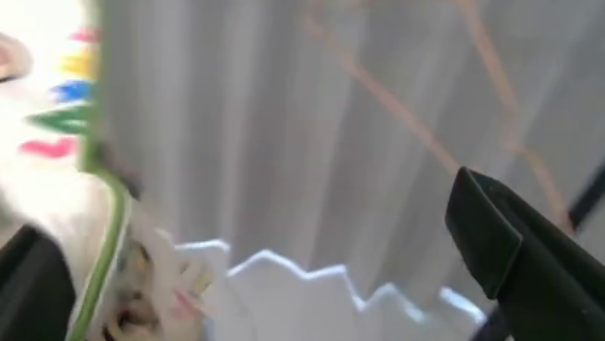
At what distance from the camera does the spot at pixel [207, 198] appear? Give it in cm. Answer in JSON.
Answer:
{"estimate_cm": 137.6}
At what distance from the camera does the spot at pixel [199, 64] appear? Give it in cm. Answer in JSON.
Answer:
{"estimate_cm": 111.8}
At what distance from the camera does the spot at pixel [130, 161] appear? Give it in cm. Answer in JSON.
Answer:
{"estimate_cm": 133.1}
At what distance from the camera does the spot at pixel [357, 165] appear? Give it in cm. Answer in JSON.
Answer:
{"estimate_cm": 122.4}
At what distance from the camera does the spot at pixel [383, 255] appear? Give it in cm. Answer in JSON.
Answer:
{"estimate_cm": 133.1}
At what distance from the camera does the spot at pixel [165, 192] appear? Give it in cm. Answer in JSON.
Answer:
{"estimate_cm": 139.5}
